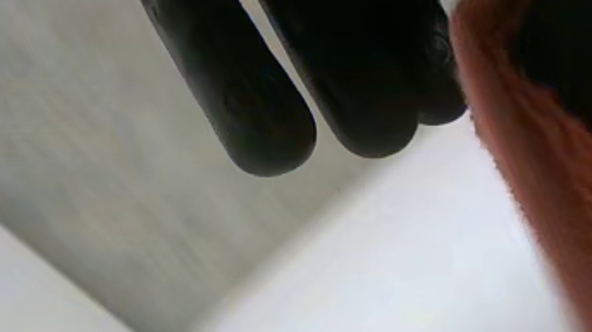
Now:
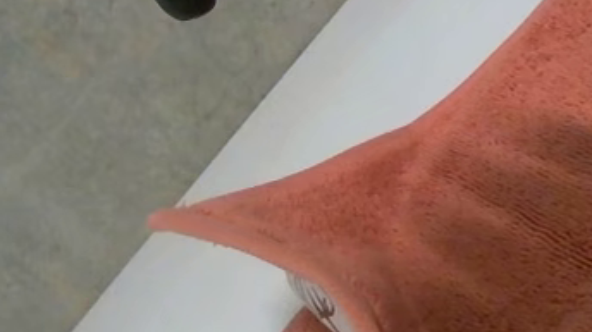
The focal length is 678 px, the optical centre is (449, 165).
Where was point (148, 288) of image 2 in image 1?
[295, 291]
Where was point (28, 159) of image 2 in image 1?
[208, 147]
